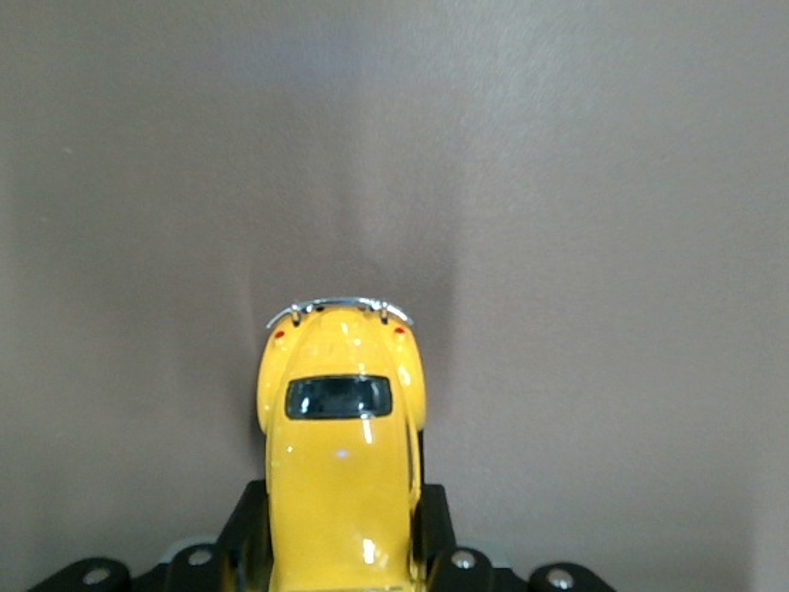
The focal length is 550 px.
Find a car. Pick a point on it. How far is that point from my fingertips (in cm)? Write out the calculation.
Where the fingertips would meet: pixel (349, 514), depth ≈ 16.4 cm
Car: pixel (342, 383), depth ≈ 13.7 cm
Ahead = object depth − fingertip depth = 13.7 − 16.4 = -2.7 cm
Right of the fingertips ≈ 0.0 cm
Down from the fingertips ≈ -4.3 cm
Total distance = √(ahead² + right² + down²) = √((-2.7)² + 0.0² + (-4.3)²) = 5.1 cm
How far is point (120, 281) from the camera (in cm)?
17.4
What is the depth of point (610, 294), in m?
0.183
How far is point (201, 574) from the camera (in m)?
0.111
